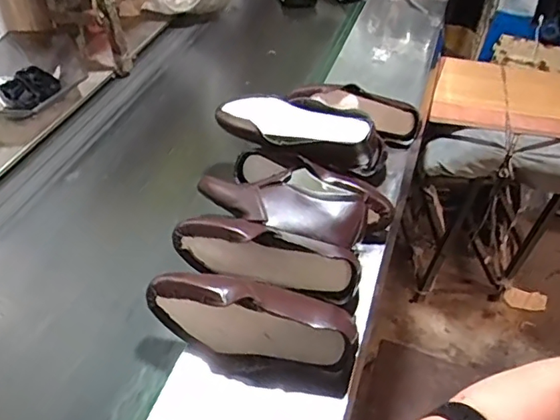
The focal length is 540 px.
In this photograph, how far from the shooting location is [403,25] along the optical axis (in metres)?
1.533

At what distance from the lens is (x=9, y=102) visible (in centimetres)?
113.0

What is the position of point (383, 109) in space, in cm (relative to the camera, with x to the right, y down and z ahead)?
(20.9, -20.4, 108.6)

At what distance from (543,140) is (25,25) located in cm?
119.9

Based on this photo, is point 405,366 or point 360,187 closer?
point 360,187

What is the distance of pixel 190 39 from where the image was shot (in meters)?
1.463

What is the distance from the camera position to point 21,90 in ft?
3.789

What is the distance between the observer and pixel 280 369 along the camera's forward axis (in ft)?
2.380

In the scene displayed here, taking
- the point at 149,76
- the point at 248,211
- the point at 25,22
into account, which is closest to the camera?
the point at 248,211

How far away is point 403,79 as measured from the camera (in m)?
1.436

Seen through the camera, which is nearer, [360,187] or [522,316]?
[360,187]

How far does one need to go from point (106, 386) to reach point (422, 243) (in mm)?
1225

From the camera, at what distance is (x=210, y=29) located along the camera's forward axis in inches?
58.18

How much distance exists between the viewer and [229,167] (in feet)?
3.486

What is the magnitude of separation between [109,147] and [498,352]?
1.239m

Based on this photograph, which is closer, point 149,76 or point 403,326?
point 149,76

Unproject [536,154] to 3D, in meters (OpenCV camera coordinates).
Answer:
(0.565, -0.121, 1.178)

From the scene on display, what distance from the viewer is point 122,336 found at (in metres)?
0.814

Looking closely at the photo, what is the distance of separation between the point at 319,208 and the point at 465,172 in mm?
573

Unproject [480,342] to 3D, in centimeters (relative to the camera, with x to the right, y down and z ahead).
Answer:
(61.1, 40.2, 163.1)

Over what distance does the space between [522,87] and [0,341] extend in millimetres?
1195

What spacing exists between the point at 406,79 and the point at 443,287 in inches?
27.08

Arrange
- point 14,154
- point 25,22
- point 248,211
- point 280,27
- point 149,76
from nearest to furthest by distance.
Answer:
point 248,211 < point 14,154 < point 25,22 < point 149,76 < point 280,27
